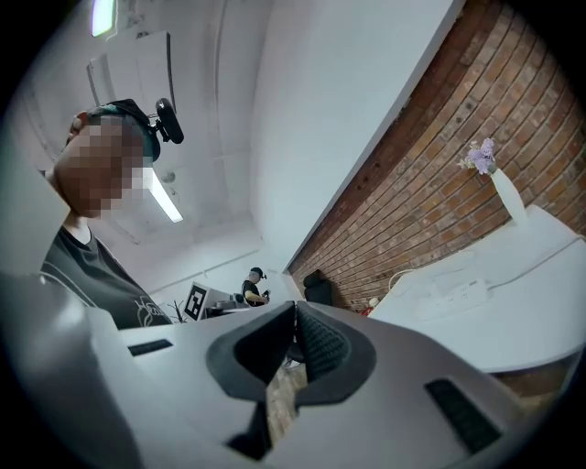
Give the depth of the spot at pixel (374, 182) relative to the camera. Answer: It's 74.7cm away.
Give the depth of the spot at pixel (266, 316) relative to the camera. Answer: It's 8.4cm away.
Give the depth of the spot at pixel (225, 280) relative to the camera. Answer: It's 255.0cm away.
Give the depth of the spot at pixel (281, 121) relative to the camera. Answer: It's 104.8cm away.
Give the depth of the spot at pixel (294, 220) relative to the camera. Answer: It's 149.5cm away.
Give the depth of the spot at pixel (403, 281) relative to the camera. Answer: It's 64.9cm away.
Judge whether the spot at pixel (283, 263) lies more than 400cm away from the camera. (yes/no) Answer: No
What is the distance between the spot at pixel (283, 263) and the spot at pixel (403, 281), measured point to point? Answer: I'd say 193.3cm.
